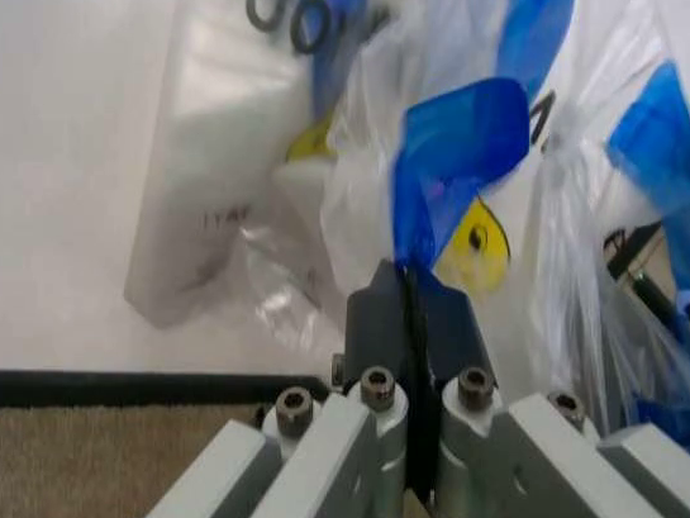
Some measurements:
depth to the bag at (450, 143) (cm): 13.1
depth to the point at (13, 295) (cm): 38.5
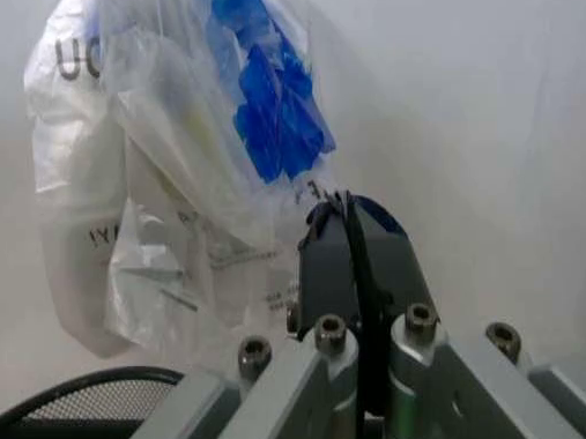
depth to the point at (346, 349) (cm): 8.5
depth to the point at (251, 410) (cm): 6.7
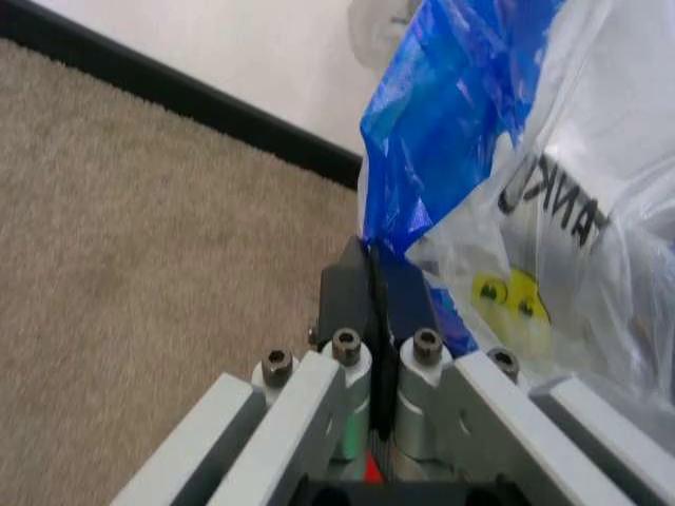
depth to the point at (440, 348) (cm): 8.8
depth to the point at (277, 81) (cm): 42.7
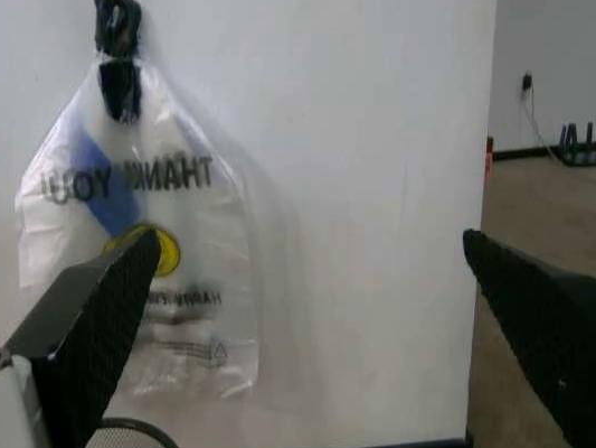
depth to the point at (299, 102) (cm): 50.6
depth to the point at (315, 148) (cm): 51.9
